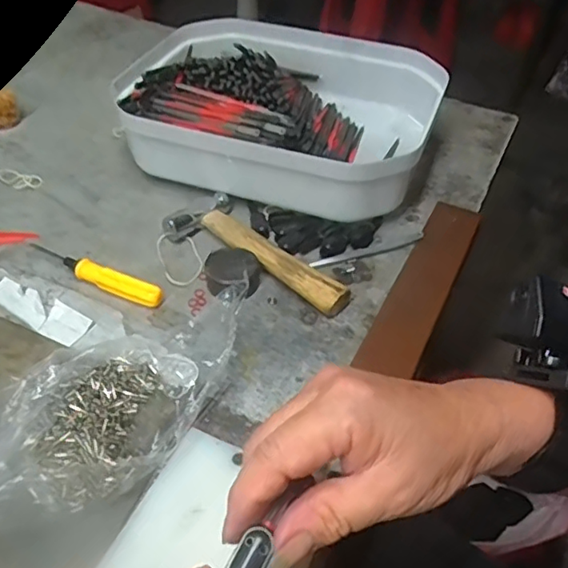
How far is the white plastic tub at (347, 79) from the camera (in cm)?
54.1
